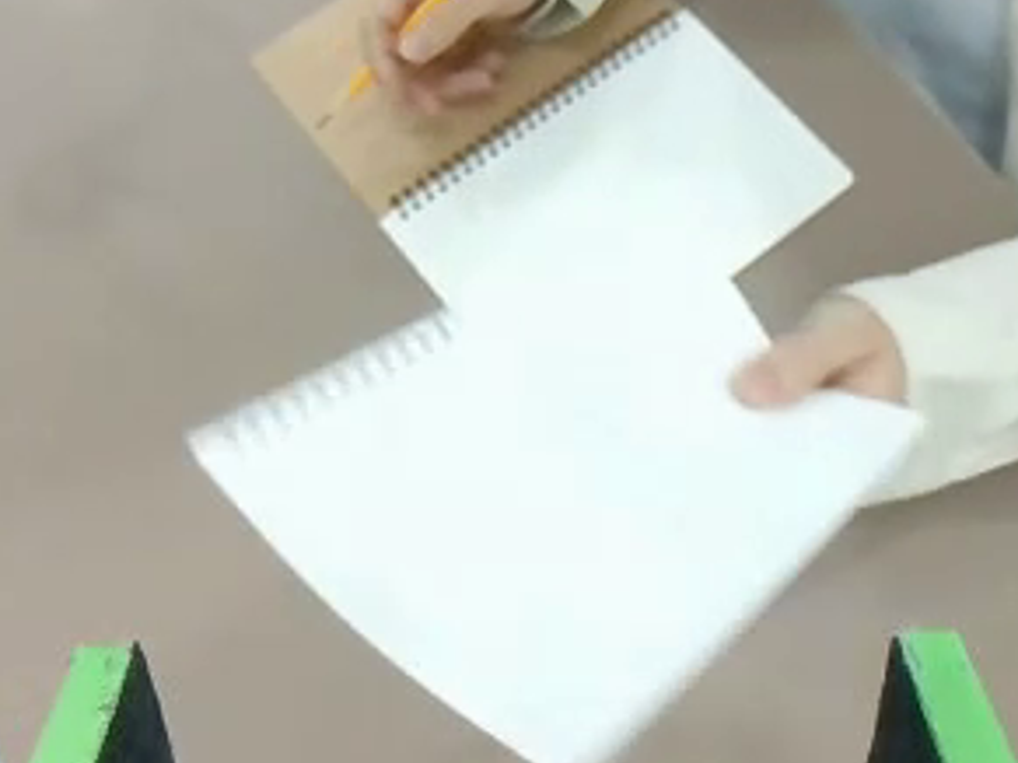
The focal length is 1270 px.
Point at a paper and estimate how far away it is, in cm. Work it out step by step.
Pixel: (673, 162)
Opposite edges: (482, 296), (771, 99)
Size in pixels = √((771 - 482)² + (296 - 99)²) = 350 px
True size ≈ 18.8 cm
Distance from the camera = focal length · true size / size in pixels = 1270 · 18.8 / 350 = 68.2 cm
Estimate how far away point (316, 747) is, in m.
0.56
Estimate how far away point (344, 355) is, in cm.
62.9
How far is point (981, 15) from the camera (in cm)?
65.2
